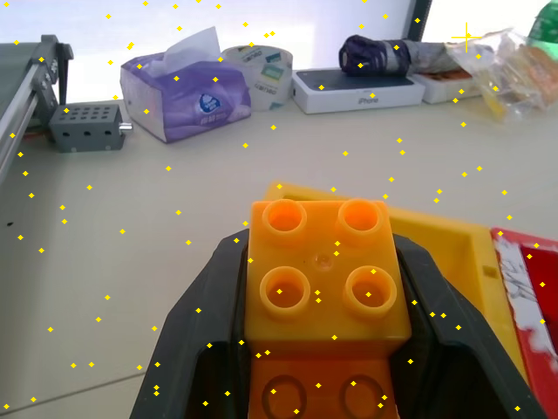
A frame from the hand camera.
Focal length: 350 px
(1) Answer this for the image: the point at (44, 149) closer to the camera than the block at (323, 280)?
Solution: no
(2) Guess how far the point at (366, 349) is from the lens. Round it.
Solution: Estimated at 7 cm.
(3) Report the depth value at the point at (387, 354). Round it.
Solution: The camera is 7 cm from the point at (387, 354).
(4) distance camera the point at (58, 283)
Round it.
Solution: I'd say 23 cm.
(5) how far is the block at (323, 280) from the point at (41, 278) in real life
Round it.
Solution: The distance is about 24 cm.
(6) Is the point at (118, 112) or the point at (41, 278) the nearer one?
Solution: The point at (41, 278) is in front.
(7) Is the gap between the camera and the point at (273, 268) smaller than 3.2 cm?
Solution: no
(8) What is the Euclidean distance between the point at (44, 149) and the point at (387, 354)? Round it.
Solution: Best guess: 41 cm.
